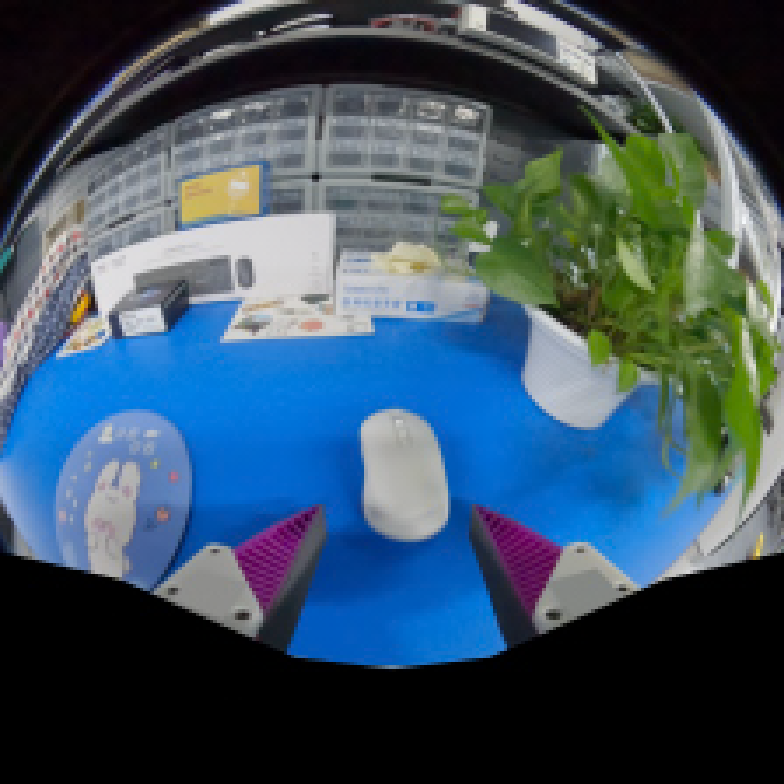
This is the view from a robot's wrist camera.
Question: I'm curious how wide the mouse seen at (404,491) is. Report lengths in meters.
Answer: 0.055 meters or so.

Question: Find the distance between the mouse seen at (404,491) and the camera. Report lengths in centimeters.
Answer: It's roughly 19.9 centimeters from the lens.

